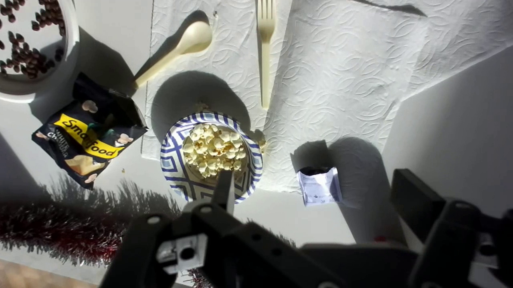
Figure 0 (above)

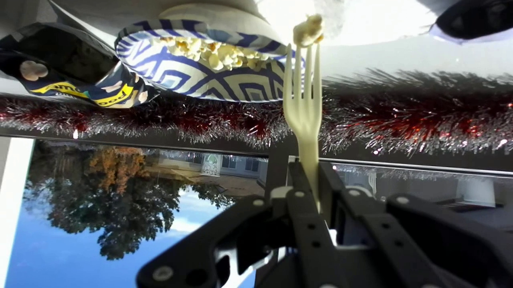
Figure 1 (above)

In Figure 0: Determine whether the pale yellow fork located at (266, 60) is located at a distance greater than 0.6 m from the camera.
No
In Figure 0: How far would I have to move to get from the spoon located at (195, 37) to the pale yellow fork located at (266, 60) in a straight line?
0.100 m
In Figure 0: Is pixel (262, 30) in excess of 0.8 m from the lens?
No
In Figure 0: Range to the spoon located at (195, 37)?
0.403 m
